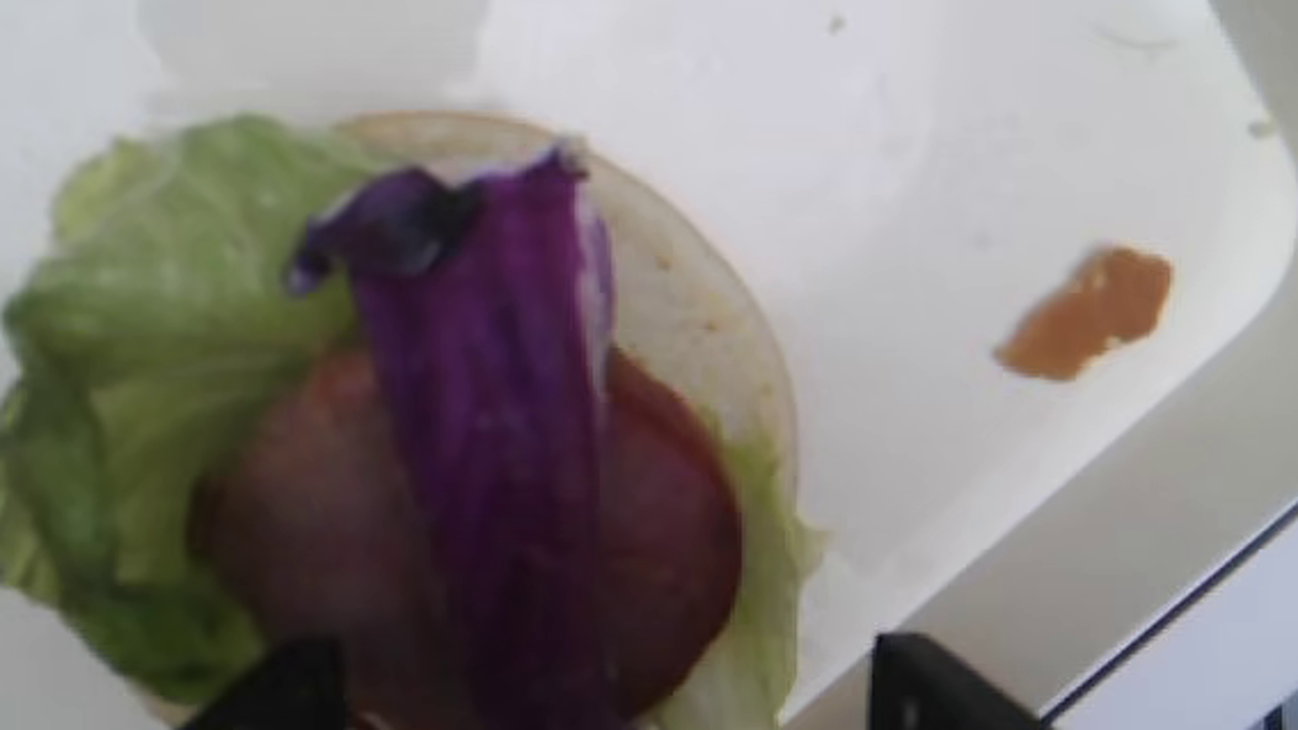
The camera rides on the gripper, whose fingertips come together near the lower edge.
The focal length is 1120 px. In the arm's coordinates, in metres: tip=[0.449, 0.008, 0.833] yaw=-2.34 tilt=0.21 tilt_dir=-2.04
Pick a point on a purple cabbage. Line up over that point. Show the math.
Purple cabbage: at (479, 278)
Spot straight below the gripper: (598, 686)
Error right in the picture: about -0.012 m
Error up in the picture: about 0.048 m
Picture right, in the arm's axes = (cos(yaw), sin(yaw)) = (cos(-2.34), sin(-2.34)) = (-0.696, -0.718)
Picture up, in the arm's axes = (-sin(yaw), cos(yaw)) = (0.718, -0.696)
Move = error right * picture right + error up * picture up = -0.012 * (-0.696, -0.718) + 0.048 * (0.718, -0.696) = (0.043, -0.025) m
New position = tip + move = (0.449, 0.008) + (0.043, -0.025) = (0.492, -0.017) m
Distance to move = sqrt(0.043^2 + (-0.025)^2) = 0.050 m
Lined up before the move (within 0.02 m)? 0.050 >= 0.02, so no
